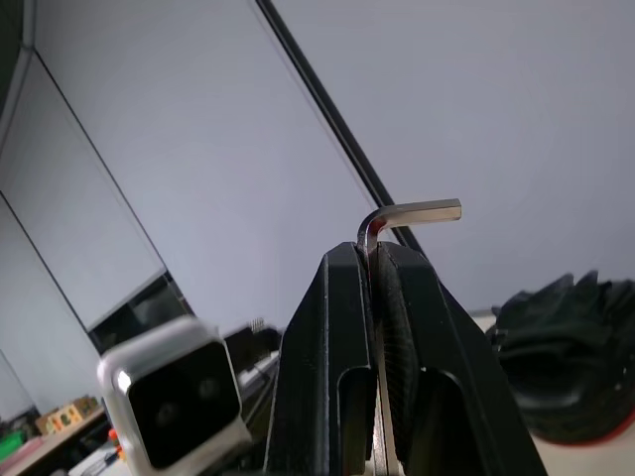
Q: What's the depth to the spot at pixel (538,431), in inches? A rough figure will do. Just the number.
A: 15
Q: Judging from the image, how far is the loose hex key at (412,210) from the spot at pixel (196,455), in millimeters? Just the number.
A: 128
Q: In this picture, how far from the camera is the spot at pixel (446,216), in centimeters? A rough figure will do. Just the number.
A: 11
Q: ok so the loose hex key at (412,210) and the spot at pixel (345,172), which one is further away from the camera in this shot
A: spot at pixel (345,172)
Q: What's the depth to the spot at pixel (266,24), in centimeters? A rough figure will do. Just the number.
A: 106
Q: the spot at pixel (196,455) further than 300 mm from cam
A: No
